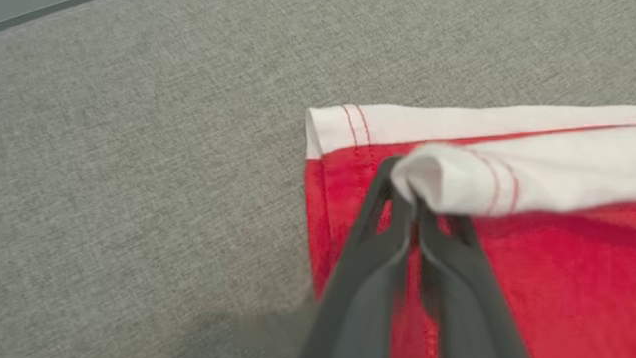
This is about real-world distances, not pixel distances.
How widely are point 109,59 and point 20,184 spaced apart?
0.173ft

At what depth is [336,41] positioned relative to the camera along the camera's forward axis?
0.19 meters

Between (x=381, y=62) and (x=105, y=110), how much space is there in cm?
10.0

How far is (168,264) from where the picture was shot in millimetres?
153

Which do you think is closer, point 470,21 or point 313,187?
point 313,187

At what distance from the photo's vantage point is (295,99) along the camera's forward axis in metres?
0.18

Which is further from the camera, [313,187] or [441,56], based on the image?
[441,56]

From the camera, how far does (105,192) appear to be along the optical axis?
6.32 inches

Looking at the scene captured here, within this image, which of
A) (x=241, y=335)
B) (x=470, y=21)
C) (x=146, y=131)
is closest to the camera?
(x=241, y=335)

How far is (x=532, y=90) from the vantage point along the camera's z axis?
0.19 meters

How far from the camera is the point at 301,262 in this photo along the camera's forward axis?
0.16 metres

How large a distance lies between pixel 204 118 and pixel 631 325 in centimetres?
16.0

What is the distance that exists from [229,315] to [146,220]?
0.04m

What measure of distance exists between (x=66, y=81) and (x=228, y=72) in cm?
5.4

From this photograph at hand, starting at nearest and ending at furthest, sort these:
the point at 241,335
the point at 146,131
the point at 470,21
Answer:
the point at 241,335 → the point at 146,131 → the point at 470,21

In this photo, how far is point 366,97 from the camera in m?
0.18

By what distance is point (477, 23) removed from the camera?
0.20 meters

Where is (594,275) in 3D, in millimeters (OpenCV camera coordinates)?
(92, 33, 153)

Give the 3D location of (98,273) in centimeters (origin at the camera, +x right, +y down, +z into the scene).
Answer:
(-6.2, 2.7, 15.1)

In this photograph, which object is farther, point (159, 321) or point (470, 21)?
point (470, 21)

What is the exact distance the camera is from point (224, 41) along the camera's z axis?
191 mm

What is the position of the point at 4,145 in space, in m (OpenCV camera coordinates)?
(-0.098, -0.011, 0.167)

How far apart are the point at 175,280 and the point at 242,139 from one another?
5.0 cm
